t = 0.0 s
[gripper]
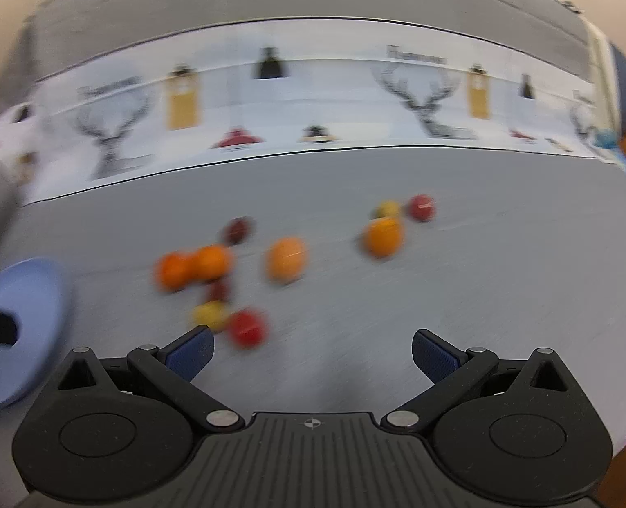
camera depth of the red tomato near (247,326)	0.207 m.
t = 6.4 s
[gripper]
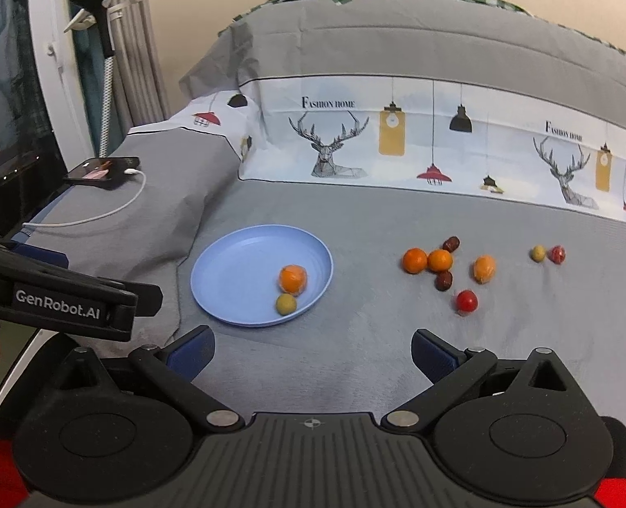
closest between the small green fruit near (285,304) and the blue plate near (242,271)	The small green fruit.
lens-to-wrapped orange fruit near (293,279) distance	0.380 m.
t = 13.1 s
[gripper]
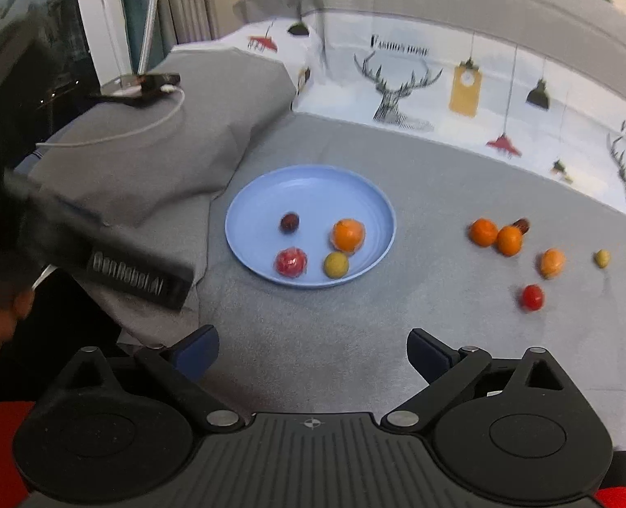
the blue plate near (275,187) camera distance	0.400 m.
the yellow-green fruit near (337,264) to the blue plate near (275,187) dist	0.154 m.
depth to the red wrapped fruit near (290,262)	0.304 m.
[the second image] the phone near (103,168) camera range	0.389 m.
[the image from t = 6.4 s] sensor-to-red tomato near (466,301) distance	0.342 m.
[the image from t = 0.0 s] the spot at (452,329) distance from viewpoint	0.223 m.
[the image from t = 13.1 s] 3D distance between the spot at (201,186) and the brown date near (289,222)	0.127 m.
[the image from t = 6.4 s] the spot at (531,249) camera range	0.428 m.
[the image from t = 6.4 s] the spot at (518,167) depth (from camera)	0.591 m.
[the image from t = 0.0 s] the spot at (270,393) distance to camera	0.191 m.
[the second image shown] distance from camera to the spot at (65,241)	0.290 m.
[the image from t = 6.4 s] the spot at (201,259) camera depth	0.427 m.
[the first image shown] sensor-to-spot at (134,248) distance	0.300 m.
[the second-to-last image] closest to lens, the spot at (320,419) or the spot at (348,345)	The spot at (320,419).
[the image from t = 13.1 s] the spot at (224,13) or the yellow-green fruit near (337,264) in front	The yellow-green fruit near (337,264).
